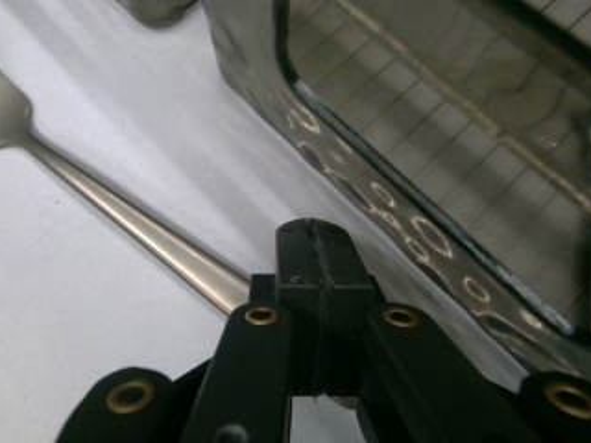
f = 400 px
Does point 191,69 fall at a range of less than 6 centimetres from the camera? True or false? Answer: false
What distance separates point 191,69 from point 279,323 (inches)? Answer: approx. 3.9 inches
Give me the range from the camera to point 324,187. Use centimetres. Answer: approx. 11.9 centimetres
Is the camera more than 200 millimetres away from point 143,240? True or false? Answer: false
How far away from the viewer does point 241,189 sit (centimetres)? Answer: approx. 11.9 centimetres
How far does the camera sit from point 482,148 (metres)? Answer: approx. 0.122 metres
